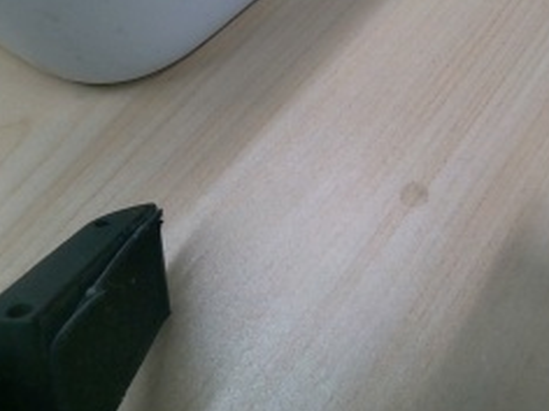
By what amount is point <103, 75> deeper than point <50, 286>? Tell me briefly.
by 57mm
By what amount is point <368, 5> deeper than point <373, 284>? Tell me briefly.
by 37mm
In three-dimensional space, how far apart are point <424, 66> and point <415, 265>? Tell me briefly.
Estimated: 56mm.
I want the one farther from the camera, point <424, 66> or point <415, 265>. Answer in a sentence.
Point <424, 66> is the more distant one.
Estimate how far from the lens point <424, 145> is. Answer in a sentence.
The camera is 117mm from point <424, 145>.
